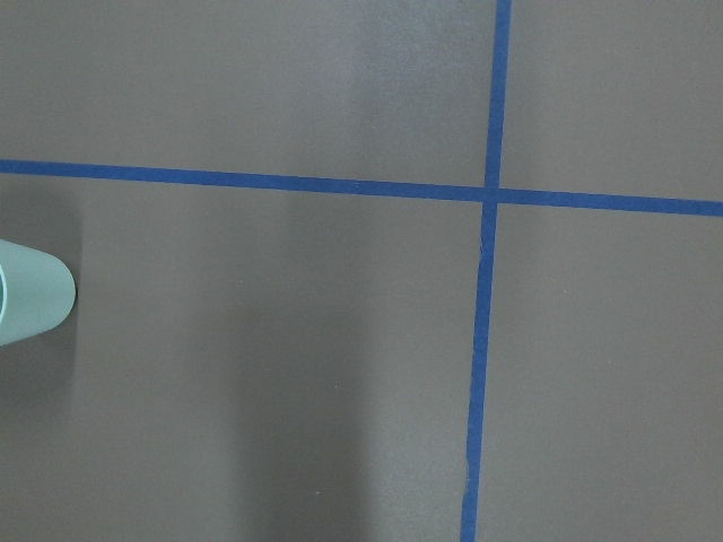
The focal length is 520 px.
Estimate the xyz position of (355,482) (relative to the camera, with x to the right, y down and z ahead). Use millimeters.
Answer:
(-5, 152, 370)

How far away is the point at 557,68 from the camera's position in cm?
37.2

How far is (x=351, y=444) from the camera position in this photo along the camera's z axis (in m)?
0.371

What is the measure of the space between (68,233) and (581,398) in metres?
0.388

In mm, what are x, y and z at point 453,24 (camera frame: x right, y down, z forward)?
(66, -177, 376)

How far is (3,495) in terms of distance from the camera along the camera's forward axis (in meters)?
0.379

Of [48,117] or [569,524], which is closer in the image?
[569,524]

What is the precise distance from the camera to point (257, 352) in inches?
14.79

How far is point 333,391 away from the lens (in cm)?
37.3

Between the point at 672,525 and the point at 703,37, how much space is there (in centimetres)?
34.3

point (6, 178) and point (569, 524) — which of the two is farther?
point (6, 178)

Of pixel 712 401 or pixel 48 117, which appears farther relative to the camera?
pixel 48 117

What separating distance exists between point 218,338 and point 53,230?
0.146 meters

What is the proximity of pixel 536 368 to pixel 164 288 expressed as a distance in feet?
0.894

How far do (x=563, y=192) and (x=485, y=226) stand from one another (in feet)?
0.197

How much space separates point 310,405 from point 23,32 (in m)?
0.351

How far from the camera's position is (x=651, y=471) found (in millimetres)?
362

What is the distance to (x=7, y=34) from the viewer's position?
15.32 inches

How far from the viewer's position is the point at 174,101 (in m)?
0.382

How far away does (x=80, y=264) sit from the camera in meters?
0.382

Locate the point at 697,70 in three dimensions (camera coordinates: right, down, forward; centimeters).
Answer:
(23.8, -14.1, 36.8)
